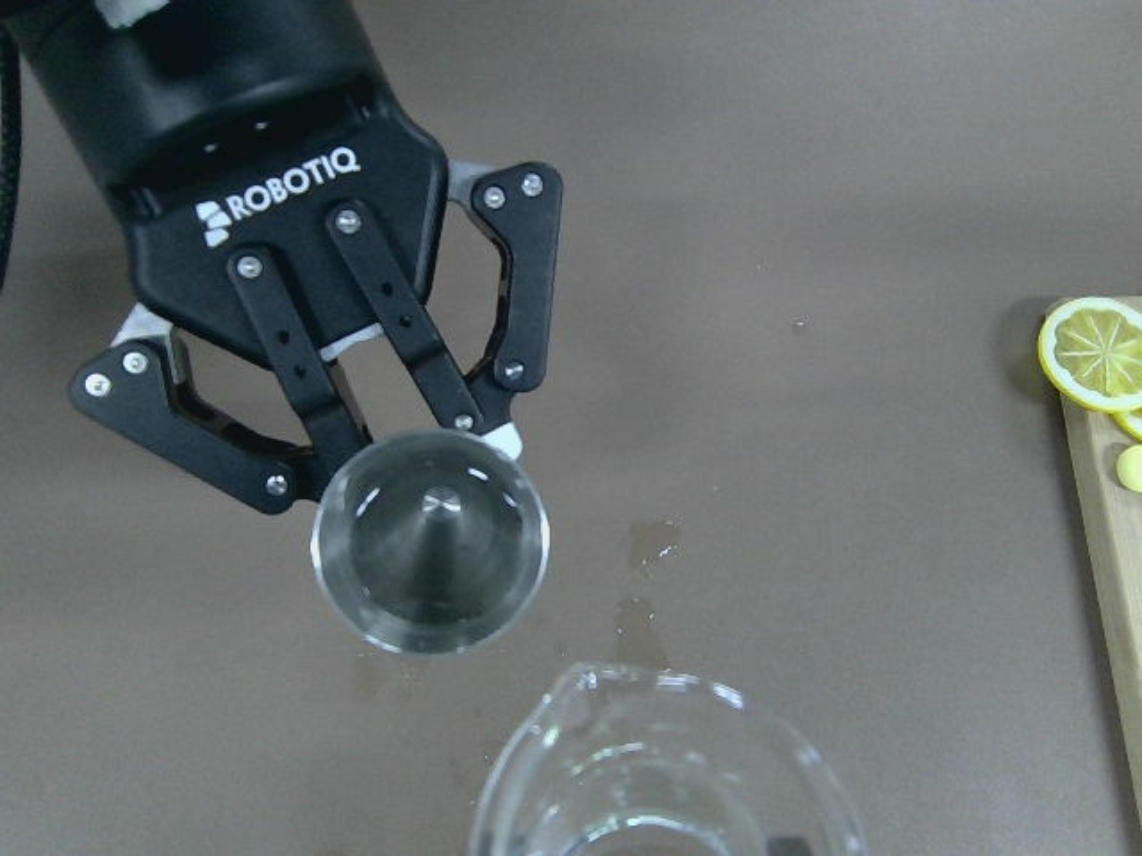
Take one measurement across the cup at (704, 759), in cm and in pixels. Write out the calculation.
Actual size ~ 14.1 cm
Edge pixels: (498, 759), (821, 759)
Size in pixels = 821 - 498 = 323 px
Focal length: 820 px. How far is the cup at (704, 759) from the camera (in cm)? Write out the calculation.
Depth = focal length * actual size / size in pixels = 820 * 14.1 / 323 = 35.8 cm
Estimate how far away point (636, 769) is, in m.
0.36
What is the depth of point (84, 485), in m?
0.37
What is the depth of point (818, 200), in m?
0.43
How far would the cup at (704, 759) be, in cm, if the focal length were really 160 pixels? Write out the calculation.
Depth = focal length * actual size / size in pixels = 160 * 14.1 / 323 = 7.0 cm
